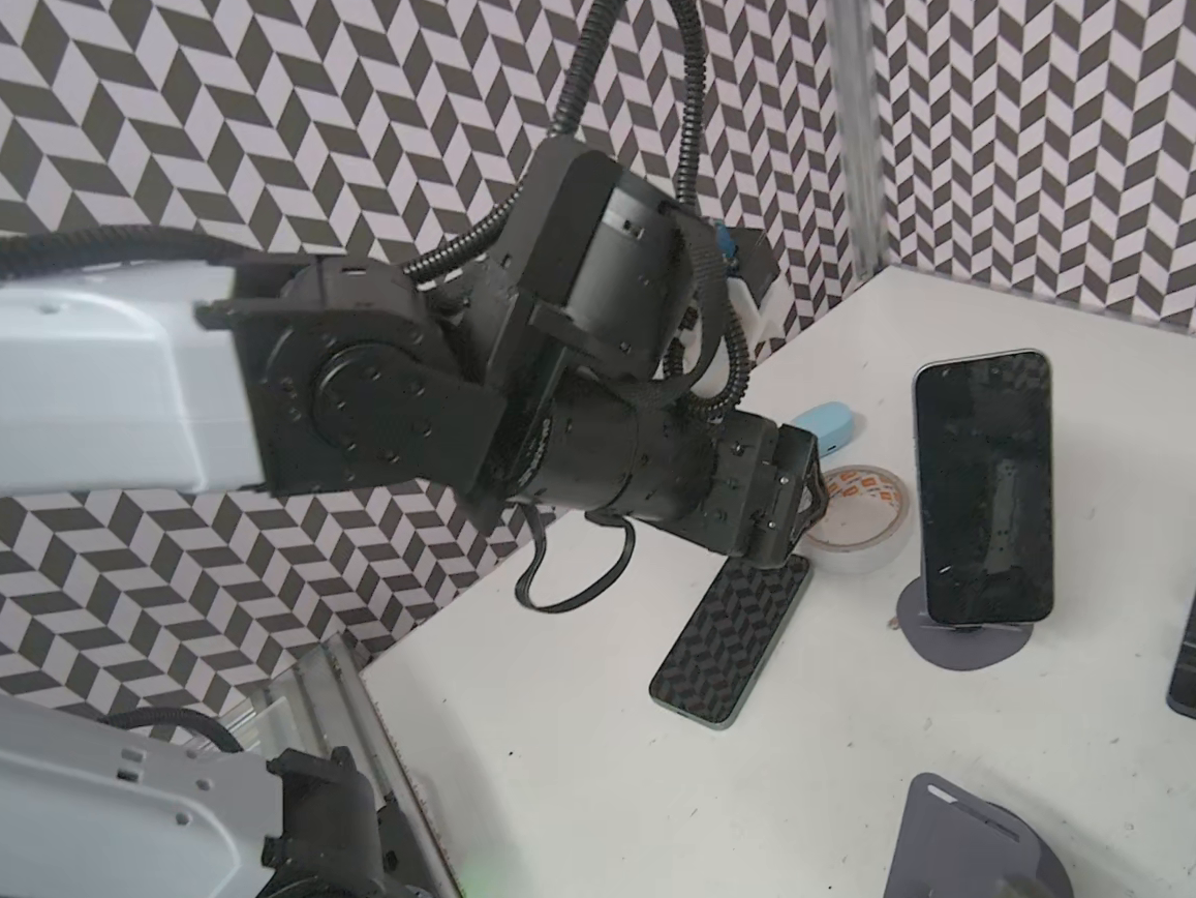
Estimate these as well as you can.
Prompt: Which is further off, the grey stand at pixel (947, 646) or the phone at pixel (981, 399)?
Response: the grey stand

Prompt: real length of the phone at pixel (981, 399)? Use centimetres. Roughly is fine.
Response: about 14cm

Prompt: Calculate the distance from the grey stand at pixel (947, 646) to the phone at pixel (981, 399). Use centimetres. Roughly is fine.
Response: about 16cm

